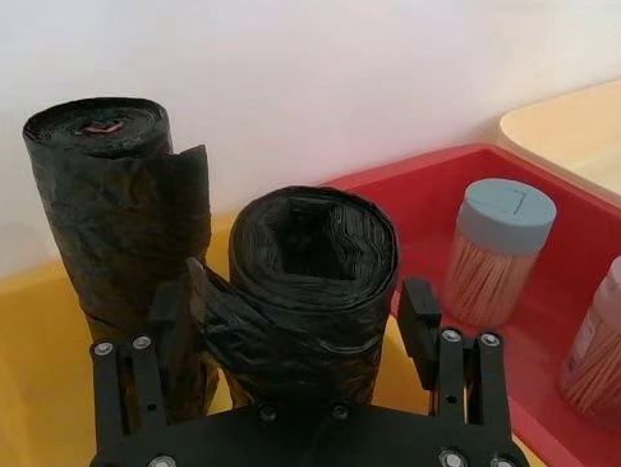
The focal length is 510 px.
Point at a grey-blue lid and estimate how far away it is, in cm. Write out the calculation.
Location: (506, 216)
Opposite edges: (463, 202), (549, 231)
Size in the image = sqrt((549 - 463)^2 + (231 - 202)^2) = 91 px
Physical size ≈ 4.7 cm
Depth = focal length * physical size / size in the image = 510 * 4.7 / 91 = 26.3 cm
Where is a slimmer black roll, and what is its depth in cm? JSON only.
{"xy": [294, 328], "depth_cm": 11.3}
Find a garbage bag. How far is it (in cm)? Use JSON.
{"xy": [127, 204], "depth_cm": 15.6}
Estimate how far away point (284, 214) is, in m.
0.140
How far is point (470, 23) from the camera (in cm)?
33.8
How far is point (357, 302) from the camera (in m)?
0.114
